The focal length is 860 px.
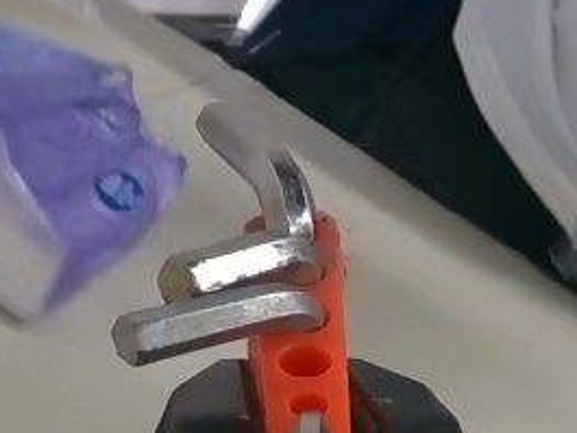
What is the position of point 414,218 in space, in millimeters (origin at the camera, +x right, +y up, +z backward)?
(88, -3, -615)

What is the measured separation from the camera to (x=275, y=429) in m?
0.07

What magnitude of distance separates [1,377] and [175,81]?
34.8 centimetres

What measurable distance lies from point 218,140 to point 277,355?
0.03 m

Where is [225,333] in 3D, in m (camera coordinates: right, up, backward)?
(-0.006, -0.010, -0.074)

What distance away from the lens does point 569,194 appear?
0.63 meters

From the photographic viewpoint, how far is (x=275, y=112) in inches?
25.15

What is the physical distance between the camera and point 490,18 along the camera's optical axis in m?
0.66

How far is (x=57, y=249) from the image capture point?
270 mm

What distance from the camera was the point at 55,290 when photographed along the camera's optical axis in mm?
276

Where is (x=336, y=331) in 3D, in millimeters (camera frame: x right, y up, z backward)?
(4, -11, -80)

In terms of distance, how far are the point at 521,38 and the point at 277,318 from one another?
59.8cm

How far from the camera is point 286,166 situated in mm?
89

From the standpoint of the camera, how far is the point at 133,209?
1.054 feet

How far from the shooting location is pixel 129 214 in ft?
1.04
